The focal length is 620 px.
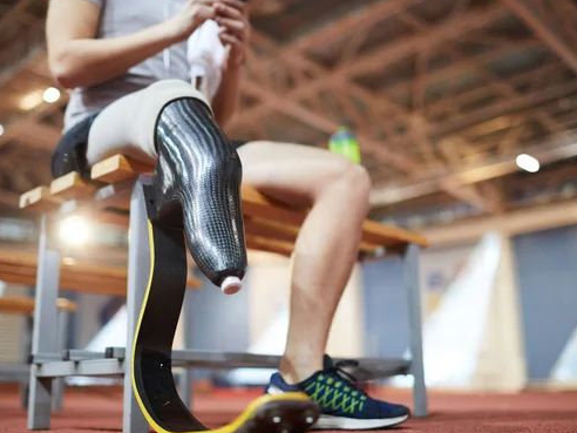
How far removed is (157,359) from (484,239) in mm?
8212

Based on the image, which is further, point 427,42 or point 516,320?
point 516,320

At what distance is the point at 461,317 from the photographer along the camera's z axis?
8359 millimetres

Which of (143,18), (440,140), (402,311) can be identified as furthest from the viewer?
(402,311)

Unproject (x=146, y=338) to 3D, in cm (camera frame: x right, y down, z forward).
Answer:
(-19, 17, 84)

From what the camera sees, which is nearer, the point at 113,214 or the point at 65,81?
the point at 65,81

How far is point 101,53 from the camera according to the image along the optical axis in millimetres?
1038

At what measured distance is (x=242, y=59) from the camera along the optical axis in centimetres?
127

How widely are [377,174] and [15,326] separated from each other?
18.4ft

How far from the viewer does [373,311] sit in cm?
936

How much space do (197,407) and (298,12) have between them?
125 inches

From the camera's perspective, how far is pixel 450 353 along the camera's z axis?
827cm

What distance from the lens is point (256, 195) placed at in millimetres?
1191

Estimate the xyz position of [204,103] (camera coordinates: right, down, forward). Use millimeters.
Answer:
(-122, -163, 901)

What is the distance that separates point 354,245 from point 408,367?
737 millimetres

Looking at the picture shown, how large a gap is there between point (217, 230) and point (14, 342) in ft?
29.9

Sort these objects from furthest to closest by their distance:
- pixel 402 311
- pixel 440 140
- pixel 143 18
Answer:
pixel 402 311, pixel 440 140, pixel 143 18

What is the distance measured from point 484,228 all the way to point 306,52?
4320mm

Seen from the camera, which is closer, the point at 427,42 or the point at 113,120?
the point at 113,120

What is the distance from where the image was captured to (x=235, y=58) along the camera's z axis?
125cm

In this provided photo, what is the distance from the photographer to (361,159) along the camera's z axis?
317 inches

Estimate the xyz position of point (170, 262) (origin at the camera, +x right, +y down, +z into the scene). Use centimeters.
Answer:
(-17, 6, 87)

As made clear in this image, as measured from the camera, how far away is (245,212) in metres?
1.29
